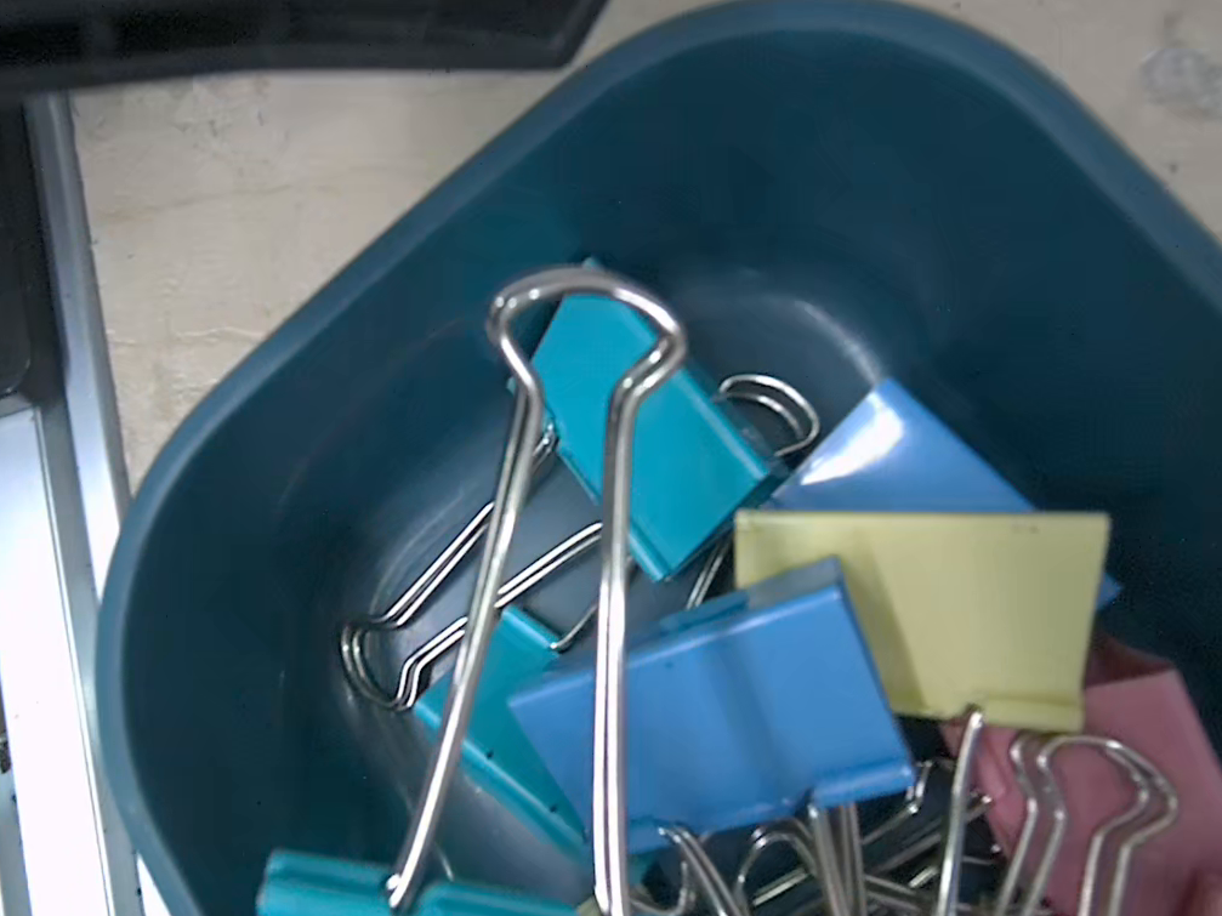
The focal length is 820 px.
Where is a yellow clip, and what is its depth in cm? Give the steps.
Pixel: (977, 590)
Edge pixels: (917, 716), (922, 513)
Span in the image = sqrt((922 - 917)**2 + (716 - 513)**2) = 203 px
Real span ~ 3.2 cm
Depth = focal length * real span / span in the image = 820 * 3.2 / 203 = 12.9 cm
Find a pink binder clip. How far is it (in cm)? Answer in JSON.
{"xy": [1138, 701], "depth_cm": 12.6}
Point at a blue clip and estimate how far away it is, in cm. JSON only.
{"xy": [759, 717], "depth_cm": 12.7}
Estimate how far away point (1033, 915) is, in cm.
13.1
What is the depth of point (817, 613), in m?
0.12
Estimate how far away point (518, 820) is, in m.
0.18
